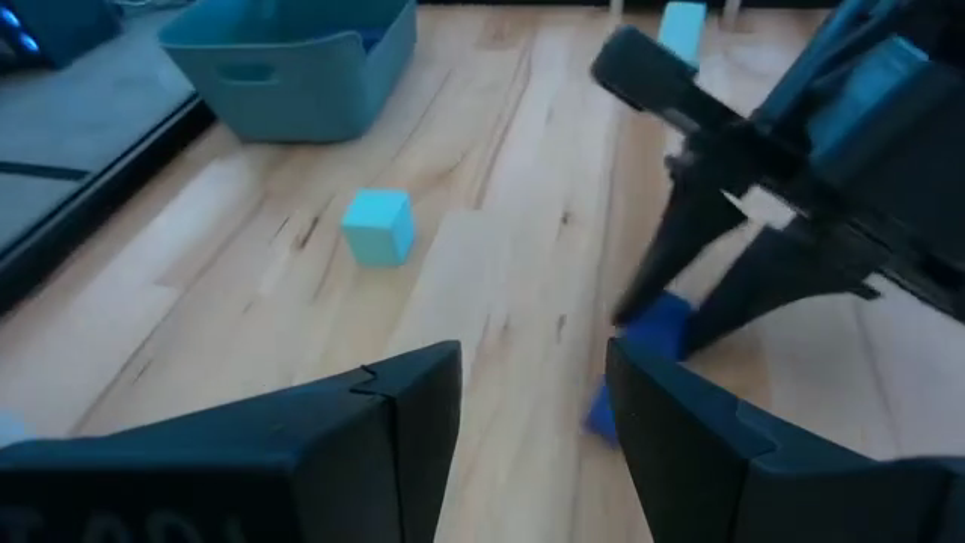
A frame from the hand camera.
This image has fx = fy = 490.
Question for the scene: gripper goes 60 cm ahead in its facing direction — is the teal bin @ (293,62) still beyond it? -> No
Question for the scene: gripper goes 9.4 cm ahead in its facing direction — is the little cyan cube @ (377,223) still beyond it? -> Yes
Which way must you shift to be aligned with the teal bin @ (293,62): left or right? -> Left
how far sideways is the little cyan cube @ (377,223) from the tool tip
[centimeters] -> Left by 6.8 cm
